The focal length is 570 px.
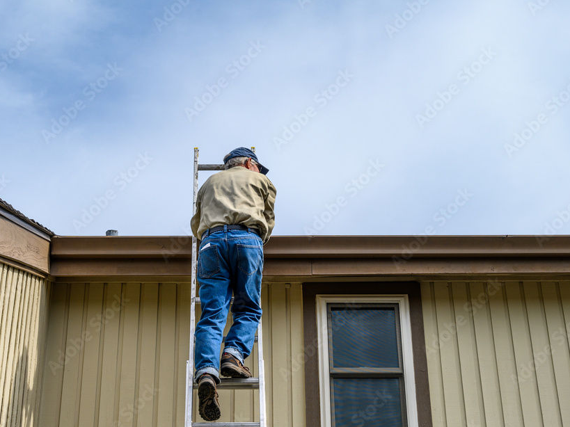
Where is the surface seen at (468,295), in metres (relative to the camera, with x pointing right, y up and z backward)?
(1.62, -0.73, -5.13)

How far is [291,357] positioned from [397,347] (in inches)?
36.6

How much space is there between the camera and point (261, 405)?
3.51m

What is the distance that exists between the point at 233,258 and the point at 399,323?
2.01 meters

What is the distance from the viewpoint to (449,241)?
488 centimetres

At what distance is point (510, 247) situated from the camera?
493 cm

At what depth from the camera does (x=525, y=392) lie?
4843mm

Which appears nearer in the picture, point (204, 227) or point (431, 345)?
point (204, 227)

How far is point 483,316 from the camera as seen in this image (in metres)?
5.06

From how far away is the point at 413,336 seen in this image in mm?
4960

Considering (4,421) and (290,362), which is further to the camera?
(290,362)

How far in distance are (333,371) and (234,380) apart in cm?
149

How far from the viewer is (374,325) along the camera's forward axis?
5.06m

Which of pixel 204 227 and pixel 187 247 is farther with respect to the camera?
pixel 187 247

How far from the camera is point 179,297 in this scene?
16.4ft

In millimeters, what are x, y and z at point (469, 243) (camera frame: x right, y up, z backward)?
(1557, -257, -4902)

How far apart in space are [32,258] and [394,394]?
10.4ft

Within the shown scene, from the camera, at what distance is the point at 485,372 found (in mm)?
4872

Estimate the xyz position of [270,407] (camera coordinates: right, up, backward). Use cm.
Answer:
(-12, -159, -466)

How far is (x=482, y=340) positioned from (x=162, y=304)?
2780 millimetres

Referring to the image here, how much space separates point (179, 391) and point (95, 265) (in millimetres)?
1274
